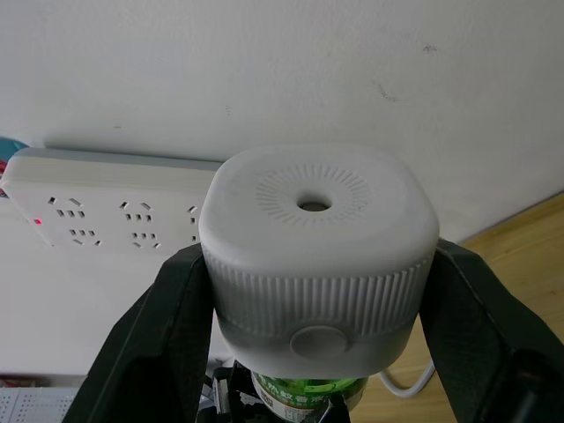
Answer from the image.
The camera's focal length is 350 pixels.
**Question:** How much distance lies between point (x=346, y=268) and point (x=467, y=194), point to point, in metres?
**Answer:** About 0.258 m

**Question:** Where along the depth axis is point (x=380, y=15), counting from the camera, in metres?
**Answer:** About 0.163 m

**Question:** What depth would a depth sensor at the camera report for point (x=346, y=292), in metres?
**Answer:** About 0.070 m

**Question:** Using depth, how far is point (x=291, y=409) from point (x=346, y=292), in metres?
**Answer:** About 0.061 m

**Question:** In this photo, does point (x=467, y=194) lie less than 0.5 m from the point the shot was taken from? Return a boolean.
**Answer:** True

